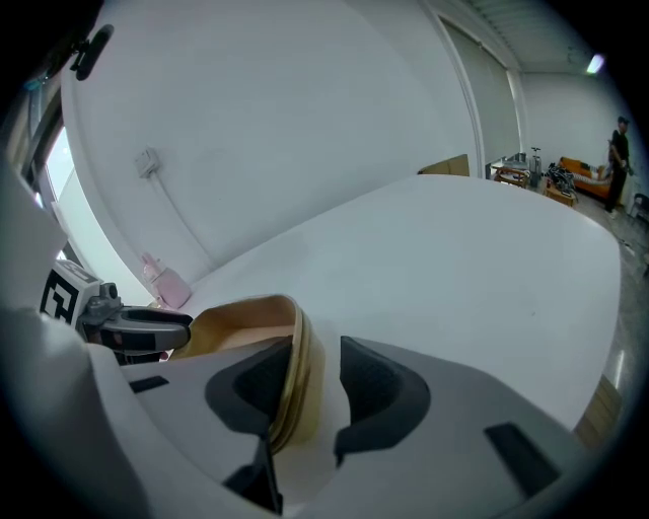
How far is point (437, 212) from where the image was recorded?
0.242 m

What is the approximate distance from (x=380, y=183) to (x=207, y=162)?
2.344ft

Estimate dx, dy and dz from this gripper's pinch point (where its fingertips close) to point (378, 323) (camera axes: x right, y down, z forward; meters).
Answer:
(0.064, 0.010, 0.035)

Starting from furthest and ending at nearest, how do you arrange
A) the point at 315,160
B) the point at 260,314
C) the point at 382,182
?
1. the point at 382,182
2. the point at 315,160
3. the point at 260,314

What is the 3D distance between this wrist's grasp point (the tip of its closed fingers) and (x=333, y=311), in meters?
0.074

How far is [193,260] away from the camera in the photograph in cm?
52.1

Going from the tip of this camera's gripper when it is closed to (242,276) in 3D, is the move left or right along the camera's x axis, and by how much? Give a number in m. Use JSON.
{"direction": "left", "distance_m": 0.195}

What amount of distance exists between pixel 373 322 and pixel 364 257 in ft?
0.364

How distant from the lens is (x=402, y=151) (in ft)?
1.982

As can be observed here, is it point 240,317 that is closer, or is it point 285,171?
point 240,317

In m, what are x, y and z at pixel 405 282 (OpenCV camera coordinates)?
(0.097, 0.025, 0.165)

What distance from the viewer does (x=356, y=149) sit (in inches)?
21.54

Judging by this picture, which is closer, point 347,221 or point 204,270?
point 347,221

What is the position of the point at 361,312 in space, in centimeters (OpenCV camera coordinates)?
(4.4, 5.7, 16.0)

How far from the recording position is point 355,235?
11.69 inches

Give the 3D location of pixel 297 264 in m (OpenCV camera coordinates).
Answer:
(-0.048, 0.006, 0.302)

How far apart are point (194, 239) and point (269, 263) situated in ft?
1.321

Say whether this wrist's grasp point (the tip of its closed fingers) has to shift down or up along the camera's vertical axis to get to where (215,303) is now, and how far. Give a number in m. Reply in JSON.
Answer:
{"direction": "down", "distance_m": 0.048}

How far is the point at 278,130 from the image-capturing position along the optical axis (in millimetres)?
435

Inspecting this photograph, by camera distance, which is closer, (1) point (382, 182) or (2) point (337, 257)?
(2) point (337, 257)

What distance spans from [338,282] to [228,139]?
59.4 centimetres

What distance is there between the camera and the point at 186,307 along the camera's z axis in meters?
0.373

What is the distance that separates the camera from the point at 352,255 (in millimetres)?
248

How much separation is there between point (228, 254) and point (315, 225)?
389 mm

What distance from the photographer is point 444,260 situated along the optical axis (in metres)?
0.160

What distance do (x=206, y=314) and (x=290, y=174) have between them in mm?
533

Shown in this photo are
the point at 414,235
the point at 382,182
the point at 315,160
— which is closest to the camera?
the point at 414,235
